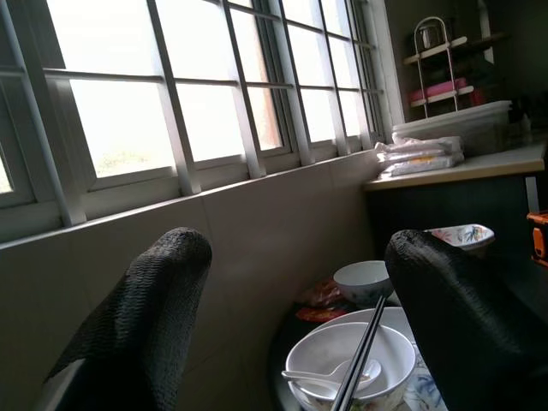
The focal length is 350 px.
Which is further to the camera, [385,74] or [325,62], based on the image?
[385,74]

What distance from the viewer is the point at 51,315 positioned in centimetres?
35.9

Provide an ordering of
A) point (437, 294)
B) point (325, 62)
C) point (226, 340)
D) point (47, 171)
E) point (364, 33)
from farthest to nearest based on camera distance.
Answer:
point (364, 33) > point (325, 62) > point (226, 340) > point (47, 171) > point (437, 294)

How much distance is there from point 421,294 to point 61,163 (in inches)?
18.32

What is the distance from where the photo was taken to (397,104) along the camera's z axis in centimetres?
125.5

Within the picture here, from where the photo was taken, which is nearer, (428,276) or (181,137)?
(428,276)

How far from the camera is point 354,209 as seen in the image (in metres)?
0.899

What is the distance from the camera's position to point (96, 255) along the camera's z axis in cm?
39.7

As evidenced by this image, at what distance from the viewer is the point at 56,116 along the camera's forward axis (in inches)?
16.82

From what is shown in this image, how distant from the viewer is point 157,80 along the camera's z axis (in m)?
0.562

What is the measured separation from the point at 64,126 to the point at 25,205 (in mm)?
116

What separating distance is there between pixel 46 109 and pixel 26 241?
171 millimetres

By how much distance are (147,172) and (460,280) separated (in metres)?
0.545

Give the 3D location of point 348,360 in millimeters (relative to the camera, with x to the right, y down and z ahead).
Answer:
(85, 177, 396)

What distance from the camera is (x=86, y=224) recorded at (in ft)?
1.343

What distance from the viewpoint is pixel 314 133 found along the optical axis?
3.137 feet

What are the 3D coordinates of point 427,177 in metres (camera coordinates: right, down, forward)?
(0.369, -0.067, 0.834)

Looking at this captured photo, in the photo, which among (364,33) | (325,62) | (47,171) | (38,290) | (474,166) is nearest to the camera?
(38,290)

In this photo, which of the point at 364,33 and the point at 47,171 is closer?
the point at 47,171

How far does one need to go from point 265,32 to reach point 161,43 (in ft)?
1.189

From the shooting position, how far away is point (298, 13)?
951 mm

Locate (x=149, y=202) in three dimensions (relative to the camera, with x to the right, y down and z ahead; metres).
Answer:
(-0.198, -0.005, 0.549)

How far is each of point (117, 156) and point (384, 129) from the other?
103.2 cm
